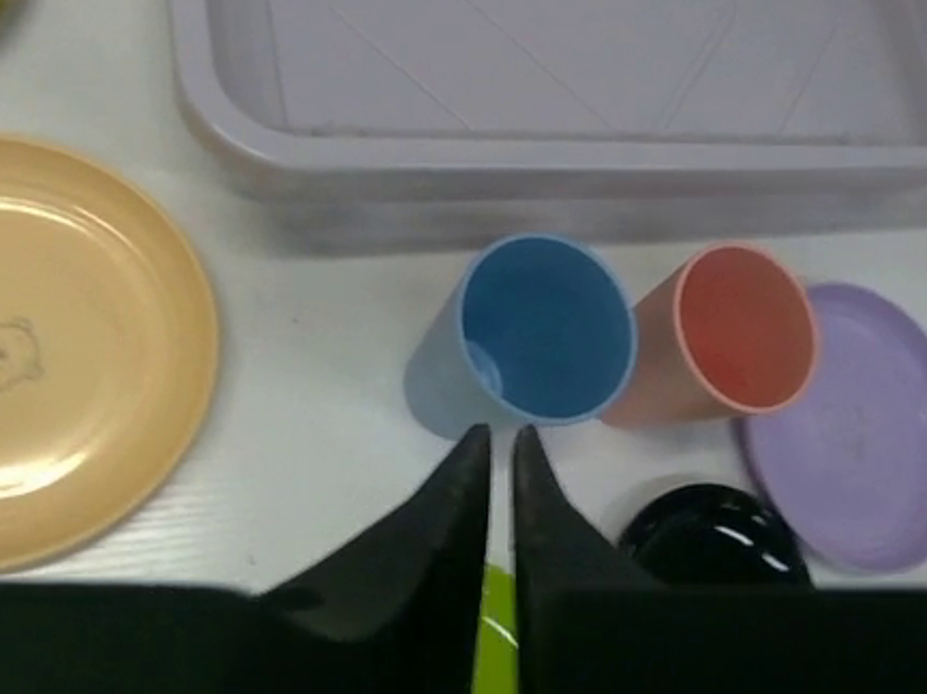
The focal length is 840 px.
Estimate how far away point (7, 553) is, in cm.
36.4
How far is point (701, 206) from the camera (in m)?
0.585
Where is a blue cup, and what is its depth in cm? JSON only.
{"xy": [529, 343], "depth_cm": 44.9}
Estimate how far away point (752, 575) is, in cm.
51.1
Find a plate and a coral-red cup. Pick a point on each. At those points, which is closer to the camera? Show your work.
Plate: pixel (35, 324), depth ≈ 39.3 cm
Coral-red cup: pixel (726, 328), depth ≈ 45.6 cm
Compare the depths: 39.3 < 45.6
Answer: plate
